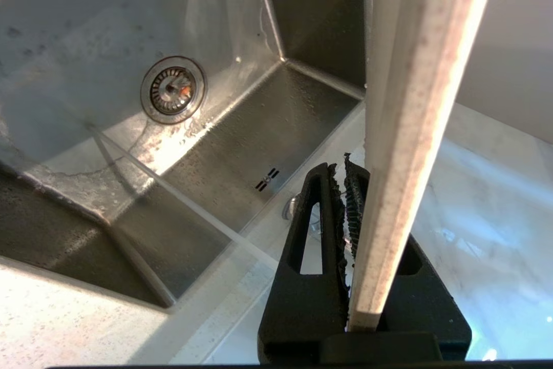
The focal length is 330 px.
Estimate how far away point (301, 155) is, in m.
0.595
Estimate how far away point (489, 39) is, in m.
0.578
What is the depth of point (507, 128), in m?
0.677
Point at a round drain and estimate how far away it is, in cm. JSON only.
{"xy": [174, 82], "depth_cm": 53.6}
